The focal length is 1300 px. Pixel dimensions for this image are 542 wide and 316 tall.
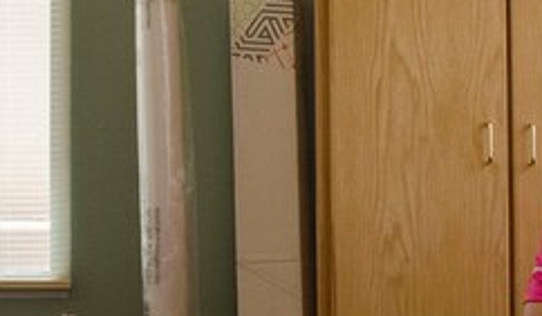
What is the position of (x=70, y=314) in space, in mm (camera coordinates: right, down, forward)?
(-577, 452, 3740)

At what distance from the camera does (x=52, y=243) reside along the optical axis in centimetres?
377

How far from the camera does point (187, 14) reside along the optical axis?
12.3 feet

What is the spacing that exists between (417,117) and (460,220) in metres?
0.26

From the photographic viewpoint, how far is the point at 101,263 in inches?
147

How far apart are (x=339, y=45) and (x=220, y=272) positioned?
0.90m

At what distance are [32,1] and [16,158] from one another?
18.1 inches

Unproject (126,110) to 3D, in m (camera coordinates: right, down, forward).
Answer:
(-0.42, -0.14, 3.76)

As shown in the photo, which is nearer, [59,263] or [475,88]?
[475,88]

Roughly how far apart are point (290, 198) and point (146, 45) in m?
0.55

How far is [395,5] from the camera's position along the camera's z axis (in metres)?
3.11

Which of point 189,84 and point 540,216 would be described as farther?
point 189,84

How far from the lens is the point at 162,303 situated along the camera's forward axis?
3.39 metres

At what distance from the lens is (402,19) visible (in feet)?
10.2

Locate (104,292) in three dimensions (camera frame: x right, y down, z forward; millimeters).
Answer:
(-480, 387, 3740)

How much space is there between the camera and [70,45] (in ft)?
12.4

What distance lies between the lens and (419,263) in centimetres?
308

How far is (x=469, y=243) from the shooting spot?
121 inches

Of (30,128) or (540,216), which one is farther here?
(30,128)

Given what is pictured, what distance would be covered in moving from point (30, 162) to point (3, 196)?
126 millimetres

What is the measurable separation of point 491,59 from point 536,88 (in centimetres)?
13
